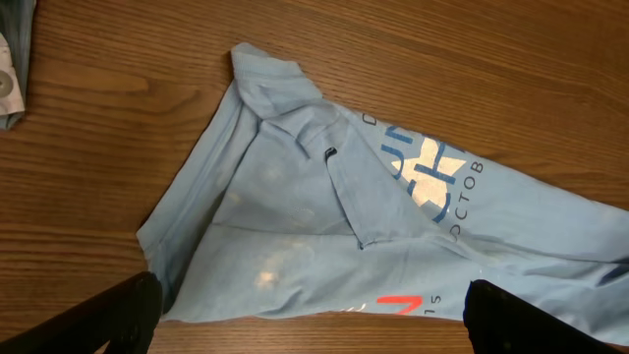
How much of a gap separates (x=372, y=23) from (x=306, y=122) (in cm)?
12.6

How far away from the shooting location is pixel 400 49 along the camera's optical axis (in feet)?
1.030

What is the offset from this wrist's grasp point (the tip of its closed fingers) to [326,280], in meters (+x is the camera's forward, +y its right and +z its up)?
(0.183, 0.011, -0.056)

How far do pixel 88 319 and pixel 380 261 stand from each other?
26.4 cm

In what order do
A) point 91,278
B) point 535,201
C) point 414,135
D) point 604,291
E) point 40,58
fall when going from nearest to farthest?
point 40,58 < point 91,278 < point 414,135 < point 535,201 < point 604,291

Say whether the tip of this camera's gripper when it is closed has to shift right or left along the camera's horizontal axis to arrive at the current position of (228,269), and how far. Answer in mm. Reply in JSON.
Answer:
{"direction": "left", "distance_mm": 67}

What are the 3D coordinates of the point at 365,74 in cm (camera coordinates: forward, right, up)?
(30.5, 4.7, 9.9)

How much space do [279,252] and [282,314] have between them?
5.5cm

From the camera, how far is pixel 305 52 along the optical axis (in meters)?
0.286

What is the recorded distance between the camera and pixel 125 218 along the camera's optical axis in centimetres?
25.3

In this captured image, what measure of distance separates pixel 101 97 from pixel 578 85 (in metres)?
0.513

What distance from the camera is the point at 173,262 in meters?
0.257

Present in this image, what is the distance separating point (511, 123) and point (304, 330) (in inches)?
12.60

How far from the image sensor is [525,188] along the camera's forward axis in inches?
14.73

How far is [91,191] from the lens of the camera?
0.244 meters

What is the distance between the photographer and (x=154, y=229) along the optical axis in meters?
0.256

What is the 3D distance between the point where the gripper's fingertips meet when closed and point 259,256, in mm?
171

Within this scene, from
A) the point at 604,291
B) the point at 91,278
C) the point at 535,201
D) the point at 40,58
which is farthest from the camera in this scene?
the point at 604,291

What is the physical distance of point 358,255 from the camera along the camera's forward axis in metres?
0.291

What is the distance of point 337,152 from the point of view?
0.285 m

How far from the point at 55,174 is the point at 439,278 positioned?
1.170ft

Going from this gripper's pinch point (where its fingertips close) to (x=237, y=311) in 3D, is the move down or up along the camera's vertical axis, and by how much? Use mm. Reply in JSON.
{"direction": "down", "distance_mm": 75}

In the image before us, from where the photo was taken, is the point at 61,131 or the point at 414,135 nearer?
the point at 61,131

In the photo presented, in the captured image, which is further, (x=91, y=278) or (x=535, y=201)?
(x=535, y=201)

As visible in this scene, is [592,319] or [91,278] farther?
[592,319]

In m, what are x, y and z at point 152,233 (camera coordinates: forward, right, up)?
(0.256, -0.131, -0.045)

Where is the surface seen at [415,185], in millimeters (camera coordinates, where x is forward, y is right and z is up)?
(324, 101, -8)
